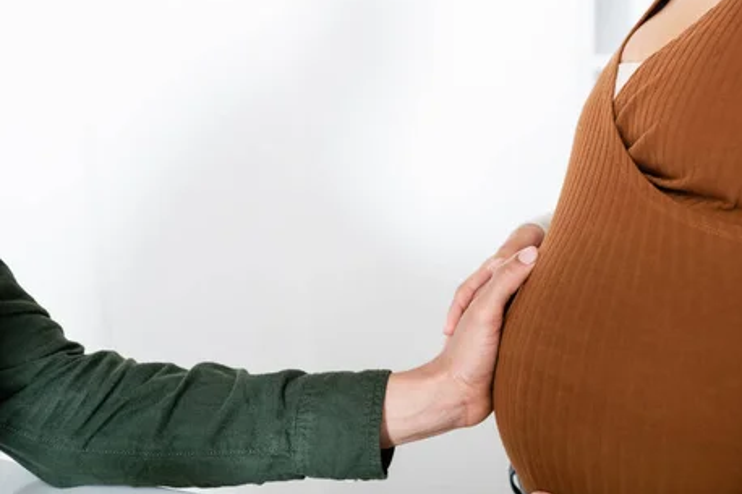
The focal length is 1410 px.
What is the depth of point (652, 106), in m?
1.36
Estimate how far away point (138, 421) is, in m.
1.39
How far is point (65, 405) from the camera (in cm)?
138.4
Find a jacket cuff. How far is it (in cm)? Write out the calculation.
Position in the image: (342, 426)
Opposite edges: (336, 478), (347, 373)
Span in the image = sqrt((347 - 336)^2 + (478 - 373)^2) = 106 px
True span ≈ 10.5 cm
Depth = focal length * true span / span in the image = 1410 * 10.5 / 106 = 139.7 cm
